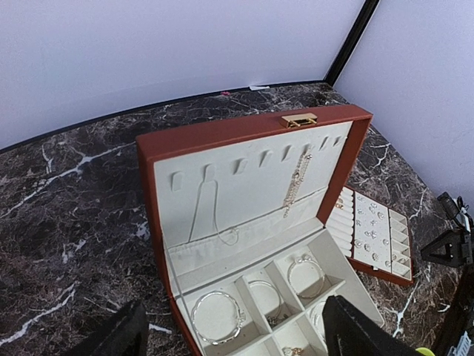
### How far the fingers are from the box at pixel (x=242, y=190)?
5.4 inches

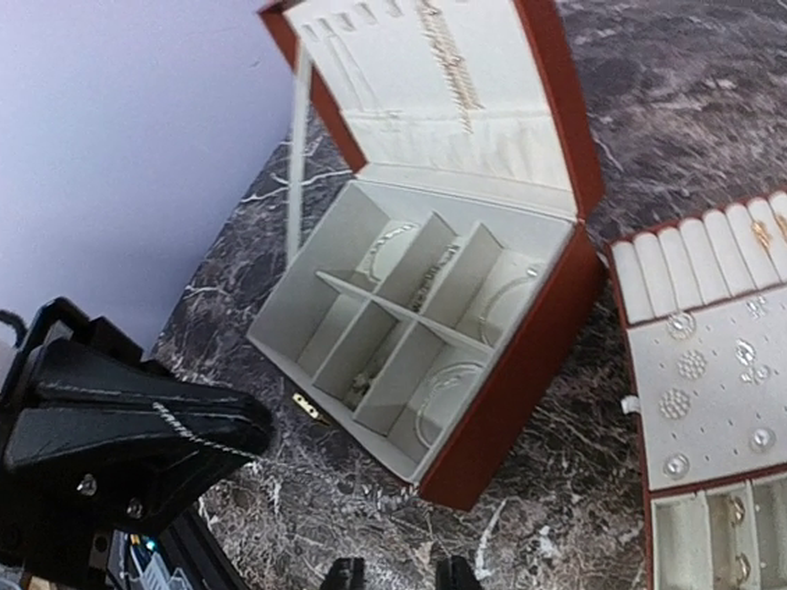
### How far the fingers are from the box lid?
10.7 inches

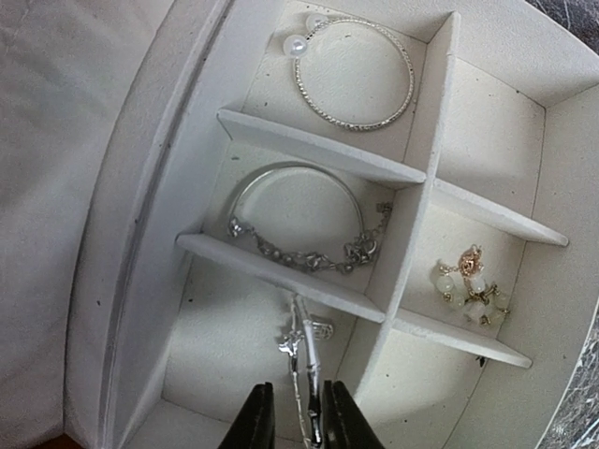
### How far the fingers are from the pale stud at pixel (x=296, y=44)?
5.4 inches

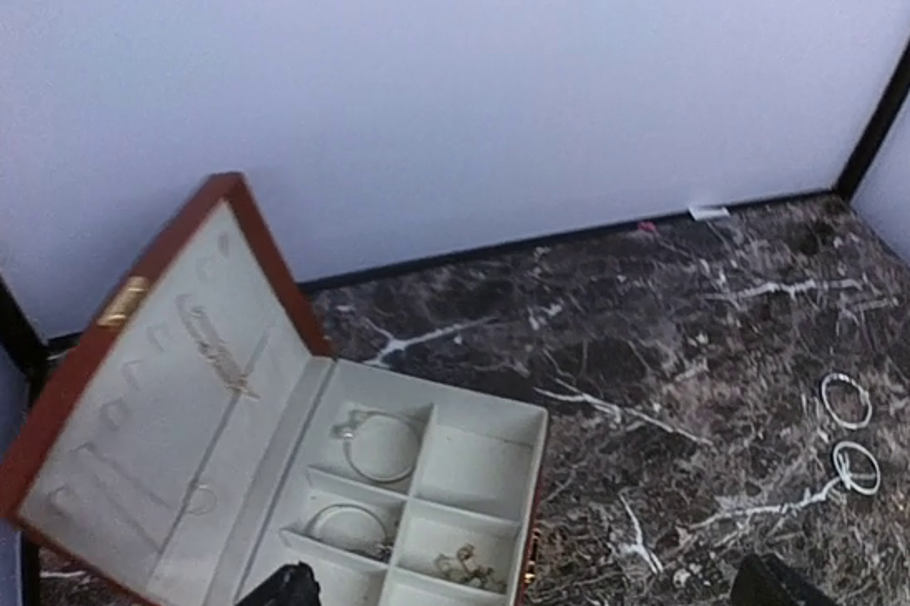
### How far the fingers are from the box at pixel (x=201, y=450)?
11.0 inches

